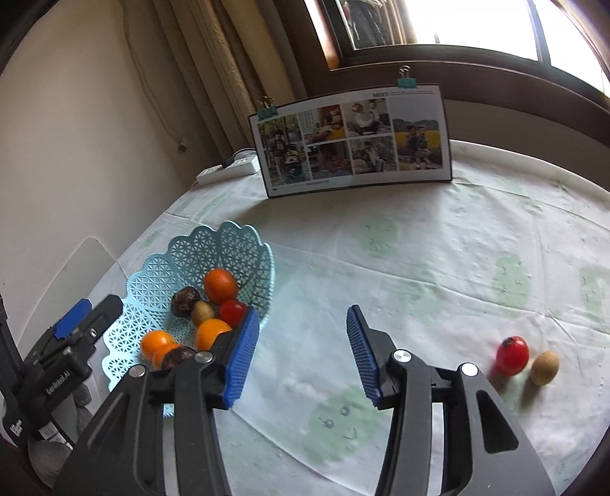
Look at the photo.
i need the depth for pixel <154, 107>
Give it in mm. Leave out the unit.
610
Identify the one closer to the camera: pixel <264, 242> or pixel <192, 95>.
pixel <264, 242>
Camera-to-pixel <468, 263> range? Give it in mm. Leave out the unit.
184
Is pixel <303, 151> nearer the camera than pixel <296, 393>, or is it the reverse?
pixel <296, 393>
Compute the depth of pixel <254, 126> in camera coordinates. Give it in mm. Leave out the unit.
326
